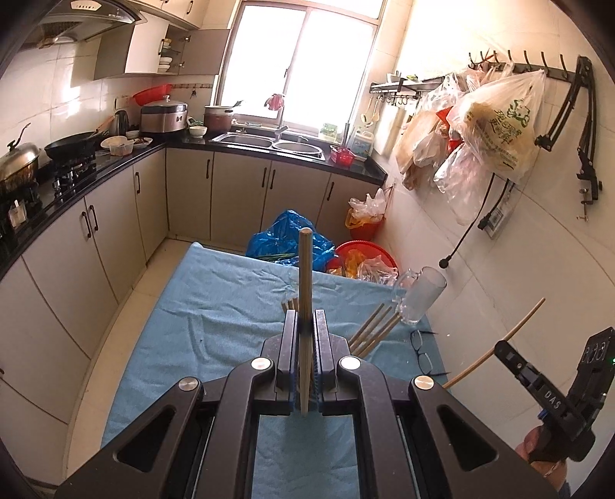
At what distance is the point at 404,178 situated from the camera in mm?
985

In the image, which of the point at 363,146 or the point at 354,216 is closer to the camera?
the point at 354,216

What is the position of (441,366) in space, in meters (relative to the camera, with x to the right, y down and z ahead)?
(0.345, 0.282, 0.483)

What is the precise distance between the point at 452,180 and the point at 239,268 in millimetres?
674

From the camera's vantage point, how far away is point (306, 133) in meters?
1.729

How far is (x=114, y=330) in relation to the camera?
93.9cm

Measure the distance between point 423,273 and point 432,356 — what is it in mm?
222

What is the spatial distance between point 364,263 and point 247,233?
904mm

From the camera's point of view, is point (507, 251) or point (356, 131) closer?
point (507, 251)

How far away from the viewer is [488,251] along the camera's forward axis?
543mm

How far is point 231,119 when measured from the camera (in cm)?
149.1

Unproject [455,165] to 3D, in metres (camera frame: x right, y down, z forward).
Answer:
(0.445, -0.270, 0.564)

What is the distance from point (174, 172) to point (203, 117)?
1.955 ft

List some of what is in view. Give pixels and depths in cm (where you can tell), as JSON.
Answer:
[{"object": "blue-clothed table", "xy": [215, 307], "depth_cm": 47.8}, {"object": "wooden chopstick", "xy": [306, 276], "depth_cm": 12.2}, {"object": "glass mug", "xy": [419, 296]}]

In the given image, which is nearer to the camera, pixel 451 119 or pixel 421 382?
pixel 421 382

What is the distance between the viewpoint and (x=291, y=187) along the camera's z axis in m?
1.411

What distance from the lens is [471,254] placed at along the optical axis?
2.023 feet

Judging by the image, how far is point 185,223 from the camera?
5.113 ft
